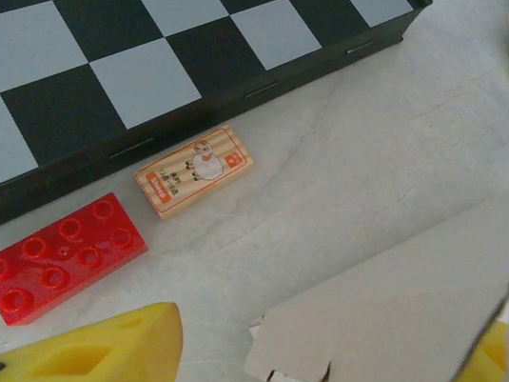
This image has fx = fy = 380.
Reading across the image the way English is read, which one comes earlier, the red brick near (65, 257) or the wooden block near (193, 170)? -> the red brick
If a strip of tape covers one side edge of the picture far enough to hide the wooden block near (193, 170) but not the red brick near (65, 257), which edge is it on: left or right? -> right
